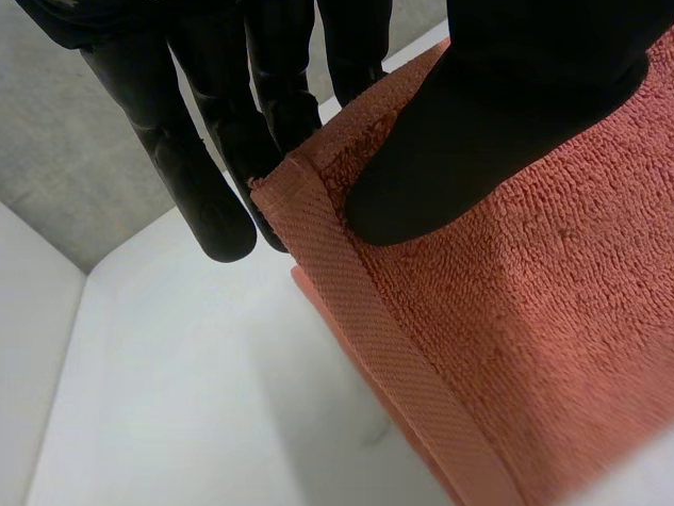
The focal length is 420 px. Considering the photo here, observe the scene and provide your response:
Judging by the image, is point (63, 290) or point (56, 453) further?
point (63, 290)

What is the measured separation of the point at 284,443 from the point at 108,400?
207mm

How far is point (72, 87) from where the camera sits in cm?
57.3

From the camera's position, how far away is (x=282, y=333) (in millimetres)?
332

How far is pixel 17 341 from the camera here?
0.433 metres

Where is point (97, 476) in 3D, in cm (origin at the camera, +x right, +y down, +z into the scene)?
(-17.8, 16.6, 30.7)

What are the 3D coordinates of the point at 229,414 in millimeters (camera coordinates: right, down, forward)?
(-76, 115, 294)

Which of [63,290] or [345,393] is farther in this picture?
[63,290]

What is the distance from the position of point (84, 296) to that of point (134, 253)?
8.9 cm

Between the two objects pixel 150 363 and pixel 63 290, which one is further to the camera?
pixel 63 290

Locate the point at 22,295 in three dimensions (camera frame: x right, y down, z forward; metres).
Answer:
(-0.371, 0.050, 0.490)

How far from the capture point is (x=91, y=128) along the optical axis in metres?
0.601

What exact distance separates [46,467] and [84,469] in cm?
5.4

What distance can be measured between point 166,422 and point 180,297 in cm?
16.2

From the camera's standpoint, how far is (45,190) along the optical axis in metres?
0.609

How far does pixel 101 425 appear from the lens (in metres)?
0.349

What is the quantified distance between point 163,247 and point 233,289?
0.219 m

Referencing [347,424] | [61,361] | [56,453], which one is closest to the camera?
[347,424]

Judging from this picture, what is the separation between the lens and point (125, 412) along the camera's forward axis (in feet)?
1.136

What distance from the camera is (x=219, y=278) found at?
0.441m

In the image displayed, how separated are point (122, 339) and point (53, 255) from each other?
0.271 m

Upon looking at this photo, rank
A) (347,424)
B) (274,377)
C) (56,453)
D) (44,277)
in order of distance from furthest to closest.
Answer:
(44,277) → (56,453) → (274,377) → (347,424)

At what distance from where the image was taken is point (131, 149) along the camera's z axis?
631 mm
